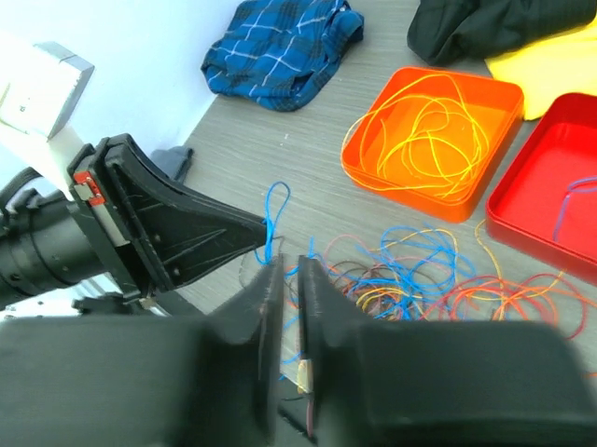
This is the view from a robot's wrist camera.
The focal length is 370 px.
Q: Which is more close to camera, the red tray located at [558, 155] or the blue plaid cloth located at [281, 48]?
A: The red tray.
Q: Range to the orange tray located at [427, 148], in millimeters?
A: Approx. 525 millimeters.
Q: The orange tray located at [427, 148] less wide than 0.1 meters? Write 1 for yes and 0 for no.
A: 0
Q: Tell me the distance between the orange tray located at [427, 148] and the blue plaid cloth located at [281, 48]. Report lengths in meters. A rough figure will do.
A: Approx. 0.37 meters.
